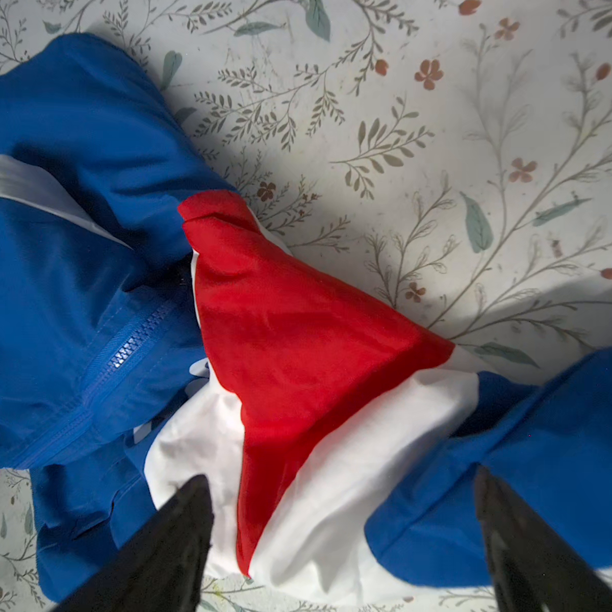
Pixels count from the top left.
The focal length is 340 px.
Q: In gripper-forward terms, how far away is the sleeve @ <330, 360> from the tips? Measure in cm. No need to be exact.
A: 9
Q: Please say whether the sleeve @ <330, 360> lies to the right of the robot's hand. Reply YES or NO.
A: NO
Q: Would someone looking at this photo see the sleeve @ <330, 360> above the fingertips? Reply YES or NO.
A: YES
